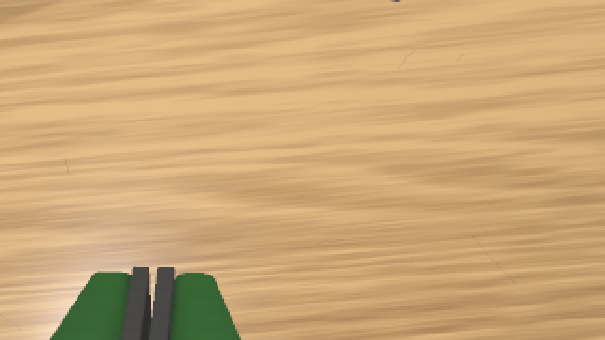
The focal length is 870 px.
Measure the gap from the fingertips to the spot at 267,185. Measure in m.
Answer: 0.283 meters.
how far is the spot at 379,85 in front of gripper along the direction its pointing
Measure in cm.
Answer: 23.5 centimeters.
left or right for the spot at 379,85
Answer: Right.
